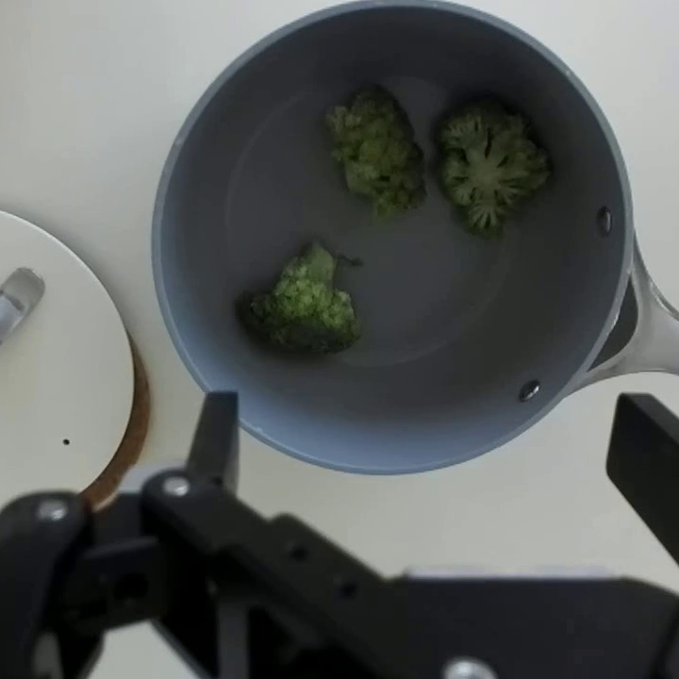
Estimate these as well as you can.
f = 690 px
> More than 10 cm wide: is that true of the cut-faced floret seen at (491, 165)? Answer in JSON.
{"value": false}
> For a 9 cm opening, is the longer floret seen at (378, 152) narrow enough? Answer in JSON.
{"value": true}
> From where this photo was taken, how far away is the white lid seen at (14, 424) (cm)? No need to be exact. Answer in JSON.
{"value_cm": 42}
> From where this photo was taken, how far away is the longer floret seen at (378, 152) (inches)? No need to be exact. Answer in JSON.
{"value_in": 13}
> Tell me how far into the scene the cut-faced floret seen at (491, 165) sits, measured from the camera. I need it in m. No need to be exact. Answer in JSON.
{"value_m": 0.35}
